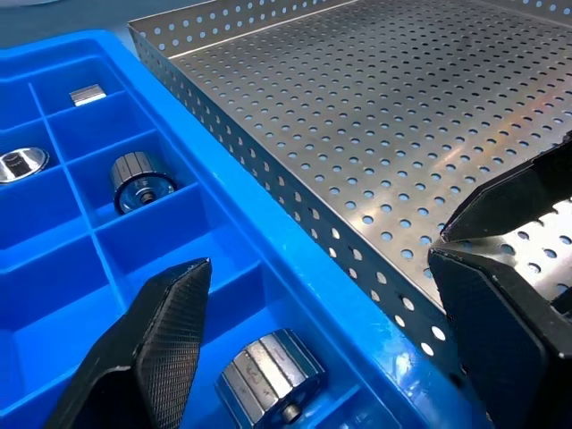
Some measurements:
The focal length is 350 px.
[INFO] the point at <56, 83> distance from lens: 9 inches
[INFO] the point at <399, 123> depth estimate: 11 inches
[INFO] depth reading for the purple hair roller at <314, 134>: Not visible
[INFO] roller position in the image: <268, 381>
